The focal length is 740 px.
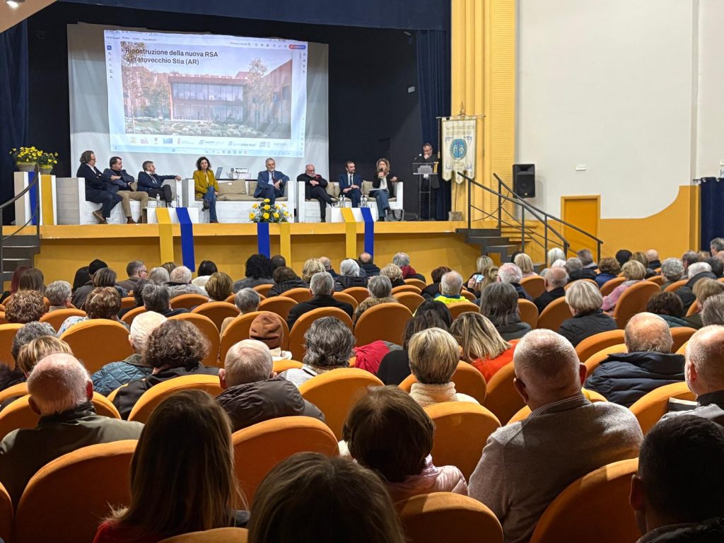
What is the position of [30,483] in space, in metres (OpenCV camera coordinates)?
(-0.82, 0.52, 1.83)

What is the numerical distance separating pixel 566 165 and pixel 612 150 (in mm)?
750

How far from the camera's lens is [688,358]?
2.31 meters

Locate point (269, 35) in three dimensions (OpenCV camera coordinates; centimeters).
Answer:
(-177, -451, 1423)

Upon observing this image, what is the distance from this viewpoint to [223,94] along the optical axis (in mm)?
13141

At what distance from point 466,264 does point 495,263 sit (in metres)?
0.47

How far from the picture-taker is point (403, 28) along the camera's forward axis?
12.1 metres

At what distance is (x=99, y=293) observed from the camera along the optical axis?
4.43 metres

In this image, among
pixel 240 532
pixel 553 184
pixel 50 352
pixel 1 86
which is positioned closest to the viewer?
pixel 240 532

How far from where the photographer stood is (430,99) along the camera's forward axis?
12492 mm

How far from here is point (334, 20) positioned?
1177cm

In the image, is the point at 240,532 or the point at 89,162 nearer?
the point at 240,532

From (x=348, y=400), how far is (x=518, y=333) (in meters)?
1.57

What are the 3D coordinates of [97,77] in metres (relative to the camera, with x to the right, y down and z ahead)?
(-4.53, -3.33, 12.73)

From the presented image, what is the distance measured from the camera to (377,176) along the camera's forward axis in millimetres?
12719

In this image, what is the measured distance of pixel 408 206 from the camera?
1450cm

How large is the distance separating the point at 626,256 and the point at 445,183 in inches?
159

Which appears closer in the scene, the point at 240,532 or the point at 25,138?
the point at 240,532

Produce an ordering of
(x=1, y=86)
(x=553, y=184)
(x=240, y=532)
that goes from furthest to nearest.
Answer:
(x=553, y=184) → (x=1, y=86) → (x=240, y=532)

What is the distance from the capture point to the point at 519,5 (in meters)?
12.4

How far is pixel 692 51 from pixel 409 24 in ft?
14.2

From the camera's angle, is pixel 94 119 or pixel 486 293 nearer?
pixel 486 293

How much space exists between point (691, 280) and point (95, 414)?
502 centimetres
